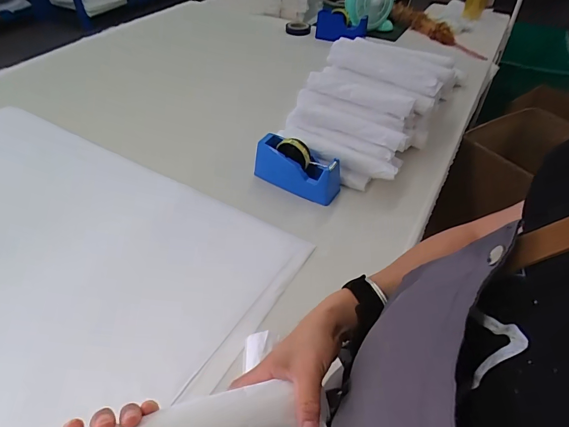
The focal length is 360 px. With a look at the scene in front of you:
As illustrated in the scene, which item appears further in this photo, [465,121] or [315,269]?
[465,121]

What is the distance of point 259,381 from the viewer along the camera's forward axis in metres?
0.37

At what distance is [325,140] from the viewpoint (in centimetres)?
92.0

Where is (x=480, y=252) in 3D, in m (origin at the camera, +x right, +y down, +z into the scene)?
(0.137, 0.027, 0.255)

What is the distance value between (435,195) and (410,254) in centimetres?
53.6

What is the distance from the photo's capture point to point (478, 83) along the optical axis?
1310 mm

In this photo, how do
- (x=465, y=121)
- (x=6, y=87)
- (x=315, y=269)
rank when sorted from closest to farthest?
(x=315, y=269)
(x=465, y=121)
(x=6, y=87)

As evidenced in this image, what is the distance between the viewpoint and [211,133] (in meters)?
1.42

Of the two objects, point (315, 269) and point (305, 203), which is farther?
point (305, 203)

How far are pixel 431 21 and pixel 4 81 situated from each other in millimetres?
1741

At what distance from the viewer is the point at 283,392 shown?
35.6 cm

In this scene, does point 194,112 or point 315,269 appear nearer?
point 315,269

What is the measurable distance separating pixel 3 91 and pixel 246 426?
1.47 metres

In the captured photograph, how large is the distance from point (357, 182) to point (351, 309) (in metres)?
0.53

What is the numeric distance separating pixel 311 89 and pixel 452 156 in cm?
43.7

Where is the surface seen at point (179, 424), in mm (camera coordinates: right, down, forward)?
(-91, 183, 314)

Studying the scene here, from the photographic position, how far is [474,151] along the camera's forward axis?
1.23m

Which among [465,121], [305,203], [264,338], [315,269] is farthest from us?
[465,121]

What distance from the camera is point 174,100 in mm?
1253

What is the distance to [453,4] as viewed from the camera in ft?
5.90

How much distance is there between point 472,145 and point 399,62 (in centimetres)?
50.4

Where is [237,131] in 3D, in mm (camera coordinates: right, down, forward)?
(-184, -320, 1427)

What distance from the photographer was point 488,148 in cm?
123.0
